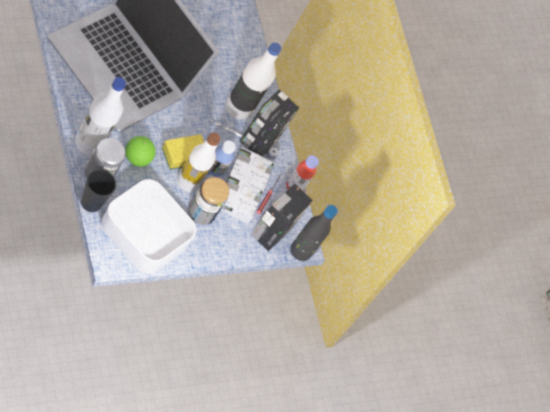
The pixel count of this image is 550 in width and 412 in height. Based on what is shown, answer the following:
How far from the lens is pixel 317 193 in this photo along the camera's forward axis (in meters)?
5.641

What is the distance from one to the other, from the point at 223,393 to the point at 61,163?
802 millimetres

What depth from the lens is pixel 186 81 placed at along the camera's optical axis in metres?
5.117

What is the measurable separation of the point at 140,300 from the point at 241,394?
380mm

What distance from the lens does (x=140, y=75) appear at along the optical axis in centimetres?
513.5

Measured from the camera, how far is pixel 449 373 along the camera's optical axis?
18.894 ft

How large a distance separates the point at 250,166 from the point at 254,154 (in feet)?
0.127

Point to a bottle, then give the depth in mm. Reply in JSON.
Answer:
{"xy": [198, 164], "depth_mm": 4922}

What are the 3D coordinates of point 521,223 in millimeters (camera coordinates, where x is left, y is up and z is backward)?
(-745, -53, -6076)

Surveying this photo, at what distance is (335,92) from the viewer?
17.965 feet

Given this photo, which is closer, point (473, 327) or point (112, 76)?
point (112, 76)

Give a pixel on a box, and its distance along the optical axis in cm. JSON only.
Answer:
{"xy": [281, 217], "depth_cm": 490.3}

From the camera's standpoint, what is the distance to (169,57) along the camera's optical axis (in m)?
5.131

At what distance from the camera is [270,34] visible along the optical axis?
6.098 m

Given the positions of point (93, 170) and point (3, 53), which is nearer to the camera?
point (93, 170)

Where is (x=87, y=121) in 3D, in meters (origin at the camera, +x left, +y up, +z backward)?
(0.458, 0.206, -4.896)

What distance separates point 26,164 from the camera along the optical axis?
563.2 centimetres

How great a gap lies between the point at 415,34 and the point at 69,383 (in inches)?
65.98
